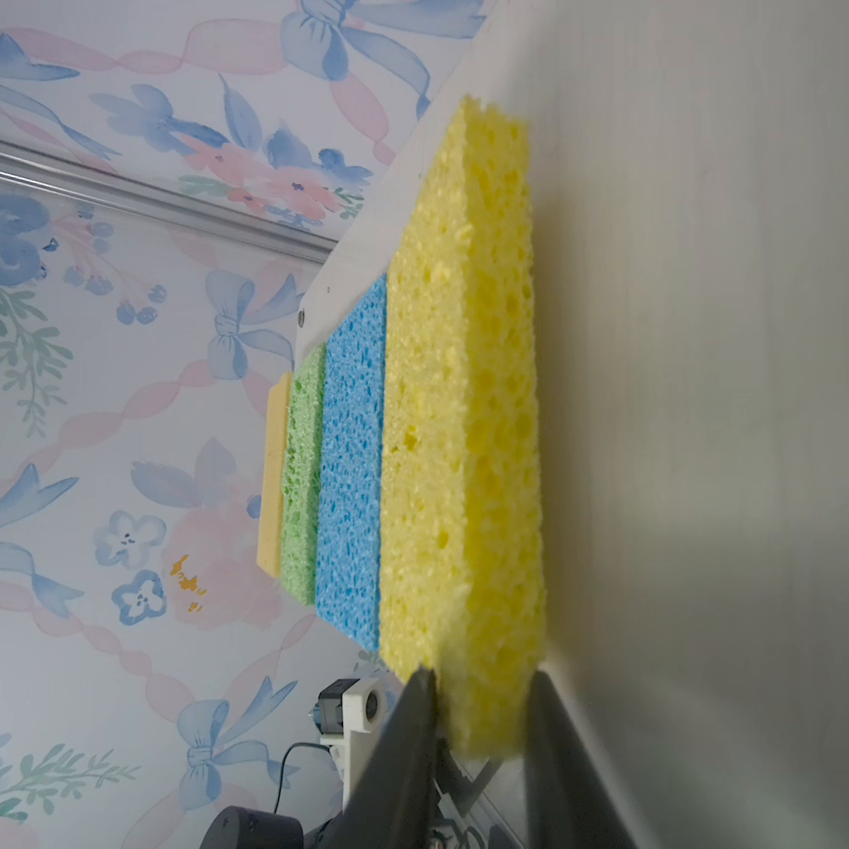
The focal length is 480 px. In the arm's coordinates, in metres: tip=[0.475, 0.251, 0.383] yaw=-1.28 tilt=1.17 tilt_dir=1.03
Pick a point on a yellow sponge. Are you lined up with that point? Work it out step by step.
Yellow sponge: pixel (464, 593)
Going straight down, the gripper lands at: (534, 686)
Offset right in the image ≈ 0.013 m (measured parallel to the ground, though from here the point appears left of the landing spot)
Offset up in the image ≈ 0.019 m
Image right, in the arm's axes = (cos(yaw), sin(yaw)) = (cos(-1.28), sin(-1.28)) = (0.287, -0.958)
Image up, in the arm's axes = (-sin(yaw), cos(yaw)) = (0.958, 0.287)
Move = offset right · image right + offset up · image up = 0.013 · (0.287, -0.958) + 0.019 · (0.958, 0.287) = (0.022, -0.007) m
Goal = tip + move = (0.475, 0.251) + (0.022, -0.007) = (0.497, 0.244) m
Distance to move = √(0.022² + (-0.007)²) = 0.023 m
Lined up (within 0.02 m)? 0.023 ≥ 0.02, so no
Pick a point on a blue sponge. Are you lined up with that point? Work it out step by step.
Blue sponge: pixel (355, 349)
Going straight down, the gripper lands at: (534, 686)
Offset right in the image ≈ -0.085 m
Offset up in the image ≈ 0.104 m
Image right, in the arm's axes = (cos(yaw), sin(yaw)) = (cos(-1.28), sin(-1.28)) = (0.287, -0.958)
Image up, in the arm's axes = (-sin(yaw), cos(yaw)) = (0.958, 0.287)
Move = offset right · image right + offset up · image up = -0.085 · (0.287, -0.958) + 0.104 · (0.958, 0.287) = (0.075, 0.111) m
Goal = tip + move = (0.475, 0.251) + (0.075, 0.111) = (0.550, 0.362) m
Distance to move = √(0.075² + 0.111²) = 0.134 m
Lined up (within 0.02 m)? 0.134 ≥ 0.02, so no
